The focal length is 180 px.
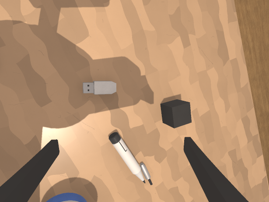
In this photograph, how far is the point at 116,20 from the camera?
0.695 feet

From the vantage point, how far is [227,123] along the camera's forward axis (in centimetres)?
31.3

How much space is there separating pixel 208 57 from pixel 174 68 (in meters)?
0.062

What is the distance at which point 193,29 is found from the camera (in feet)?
0.840

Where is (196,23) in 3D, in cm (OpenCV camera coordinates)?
(8.8, -10.9, 25.6)

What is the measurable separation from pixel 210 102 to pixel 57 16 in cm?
24.3

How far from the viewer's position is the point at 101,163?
23.2 cm

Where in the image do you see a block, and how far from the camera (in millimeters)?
(176, 113), 231 millimeters

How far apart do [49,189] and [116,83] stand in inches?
5.82

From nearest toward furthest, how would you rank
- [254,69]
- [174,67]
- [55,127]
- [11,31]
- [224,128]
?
1. [11,31]
2. [55,127]
3. [174,67]
4. [224,128]
5. [254,69]

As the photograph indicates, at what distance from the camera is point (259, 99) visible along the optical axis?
1.367m

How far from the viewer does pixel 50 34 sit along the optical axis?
0.188m

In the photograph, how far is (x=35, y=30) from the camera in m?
0.182

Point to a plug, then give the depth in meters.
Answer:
[145,172], 0.252 meters

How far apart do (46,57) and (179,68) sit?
17.0cm

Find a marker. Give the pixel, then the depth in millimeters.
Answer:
(126, 155), 229 millimeters

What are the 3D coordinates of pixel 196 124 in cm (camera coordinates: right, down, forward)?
(9.9, 3.7, 28.6)

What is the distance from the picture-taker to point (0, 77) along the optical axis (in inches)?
6.96

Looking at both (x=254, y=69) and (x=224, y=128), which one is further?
(x=254, y=69)

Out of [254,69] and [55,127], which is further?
[254,69]
